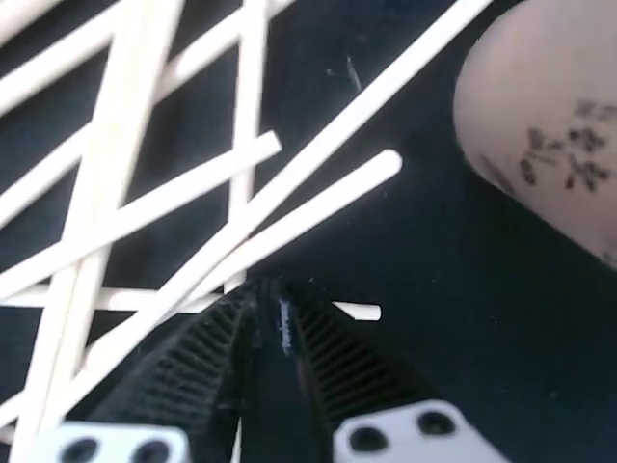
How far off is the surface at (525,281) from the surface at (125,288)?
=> My estimate is 12.3 centimetres.
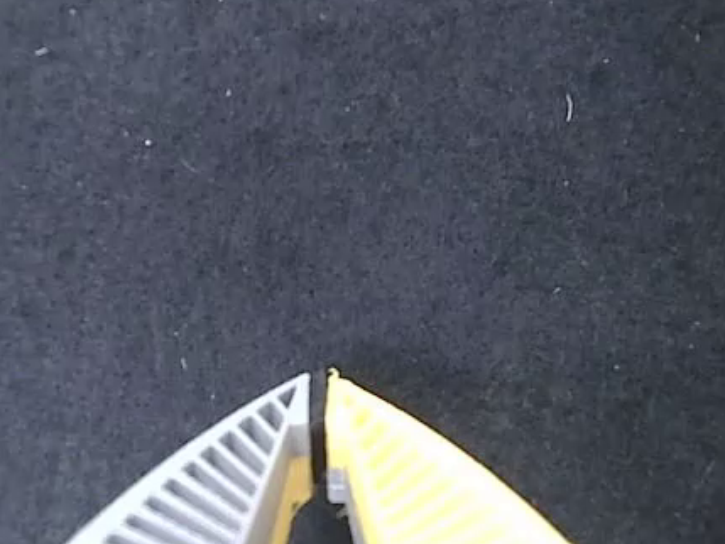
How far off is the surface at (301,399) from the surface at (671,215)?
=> My estimate is 7.6 centimetres.
